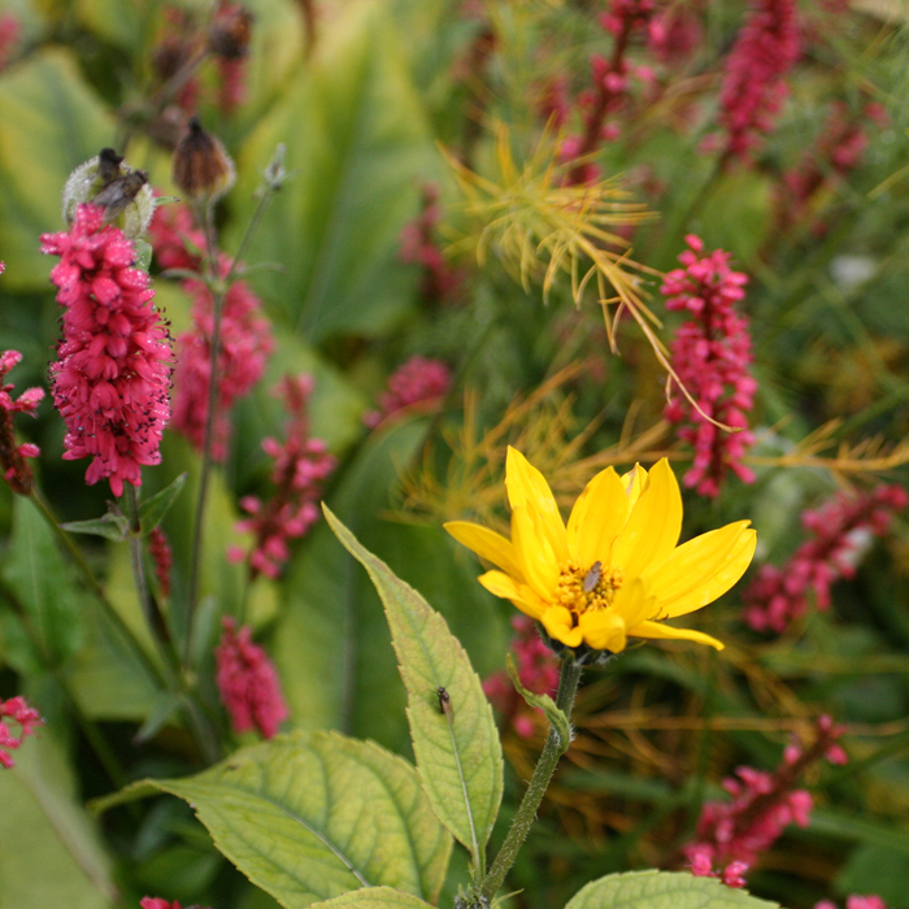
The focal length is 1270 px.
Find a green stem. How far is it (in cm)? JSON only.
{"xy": [534, 786], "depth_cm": 29.6}
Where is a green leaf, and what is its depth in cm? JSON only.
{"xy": [431, 729], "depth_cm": 31.9}
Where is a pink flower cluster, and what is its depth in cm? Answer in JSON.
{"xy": [109, 352], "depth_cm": 29.0}
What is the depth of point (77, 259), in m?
0.276
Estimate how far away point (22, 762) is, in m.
0.448
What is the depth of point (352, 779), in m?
0.371
